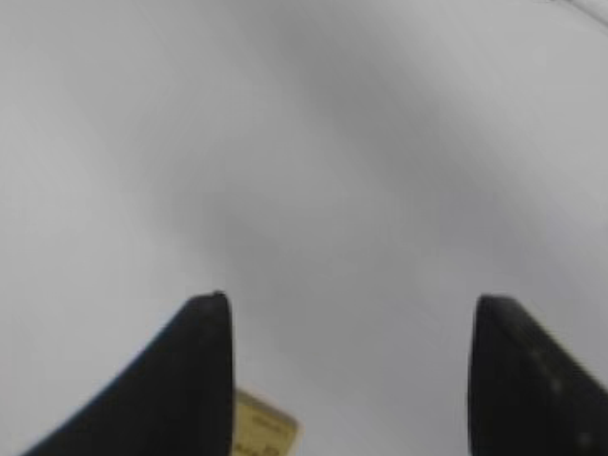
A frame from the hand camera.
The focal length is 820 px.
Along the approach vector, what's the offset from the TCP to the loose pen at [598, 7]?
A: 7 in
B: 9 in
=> B
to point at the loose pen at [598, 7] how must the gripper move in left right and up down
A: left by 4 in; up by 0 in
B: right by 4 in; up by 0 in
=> B
